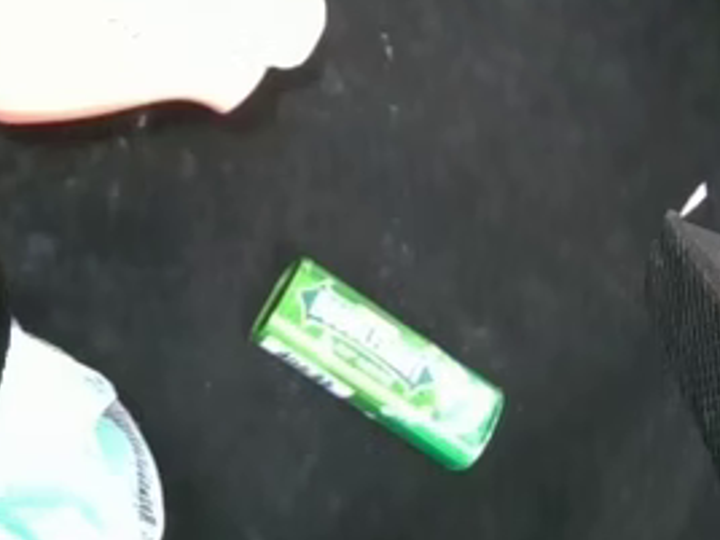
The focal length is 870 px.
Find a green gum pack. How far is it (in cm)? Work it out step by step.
Location: (323, 329)
Opposite edges: (273, 295), (489, 435)
Size in the image = √((489 − 273)² + (435 − 295)²) = 257 px
True size ≈ 8.2 cm
Depth = focal length × true size / size in the image = 870 × 8.2 / 257 = 27.8 cm
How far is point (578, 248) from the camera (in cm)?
32.8
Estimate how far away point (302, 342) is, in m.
0.264
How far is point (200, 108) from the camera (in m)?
0.286
